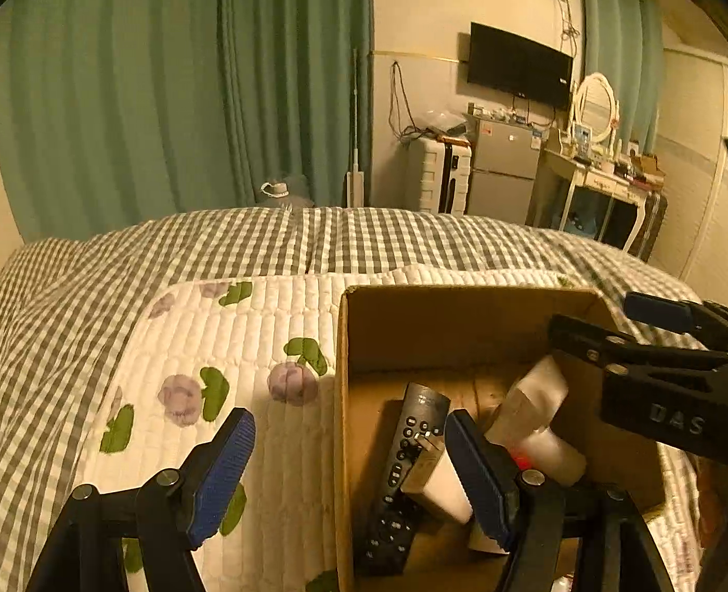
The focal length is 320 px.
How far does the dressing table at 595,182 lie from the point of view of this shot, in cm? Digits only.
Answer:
146.2
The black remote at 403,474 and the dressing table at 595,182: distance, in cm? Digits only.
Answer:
203.1
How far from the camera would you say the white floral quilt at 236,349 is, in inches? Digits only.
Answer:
11.3
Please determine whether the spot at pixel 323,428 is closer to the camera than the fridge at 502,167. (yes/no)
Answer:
Yes.
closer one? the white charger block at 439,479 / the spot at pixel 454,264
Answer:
white charger block at 439,479
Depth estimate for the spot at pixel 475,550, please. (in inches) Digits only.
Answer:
6.5
